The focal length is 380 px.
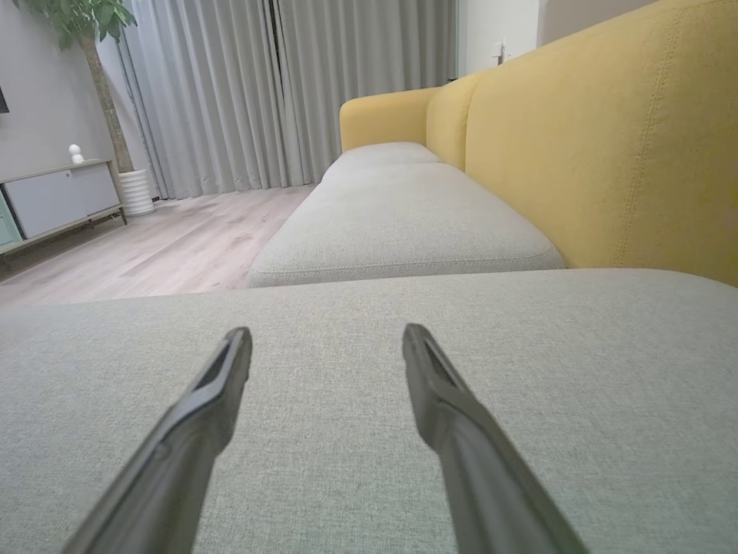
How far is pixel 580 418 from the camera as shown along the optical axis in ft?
0.792

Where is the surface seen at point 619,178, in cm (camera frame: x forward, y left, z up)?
(57.9, -34.8, 13.6)

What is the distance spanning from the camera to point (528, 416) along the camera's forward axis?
0.242 metres

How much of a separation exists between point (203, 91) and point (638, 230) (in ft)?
12.603

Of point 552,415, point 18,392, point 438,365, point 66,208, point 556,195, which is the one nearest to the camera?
point 438,365

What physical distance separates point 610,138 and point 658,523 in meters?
0.549

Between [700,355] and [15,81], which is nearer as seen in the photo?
[700,355]

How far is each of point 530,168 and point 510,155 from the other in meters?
0.149

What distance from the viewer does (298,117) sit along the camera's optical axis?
354.6cm

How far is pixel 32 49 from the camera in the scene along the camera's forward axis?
2.421 m

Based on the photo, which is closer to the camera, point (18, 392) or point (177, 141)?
point (18, 392)

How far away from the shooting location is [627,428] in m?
0.233

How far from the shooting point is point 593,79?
633mm

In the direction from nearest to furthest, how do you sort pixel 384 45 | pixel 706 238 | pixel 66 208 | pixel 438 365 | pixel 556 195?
pixel 438 365, pixel 706 238, pixel 556 195, pixel 66 208, pixel 384 45

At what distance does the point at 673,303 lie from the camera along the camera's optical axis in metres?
0.382

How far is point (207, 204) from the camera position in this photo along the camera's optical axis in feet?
10.820

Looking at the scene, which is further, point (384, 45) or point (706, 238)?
point (384, 45)

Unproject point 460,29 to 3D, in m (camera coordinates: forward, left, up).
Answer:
(3.100, -0.681, 1.878)

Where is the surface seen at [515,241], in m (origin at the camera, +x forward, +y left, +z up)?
(0.668, -0.240, 0.056)

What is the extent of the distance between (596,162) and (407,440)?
56.7 cm

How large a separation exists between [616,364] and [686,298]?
0.549 feet

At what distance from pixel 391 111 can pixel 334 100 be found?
40.20 inches

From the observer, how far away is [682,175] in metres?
0.536
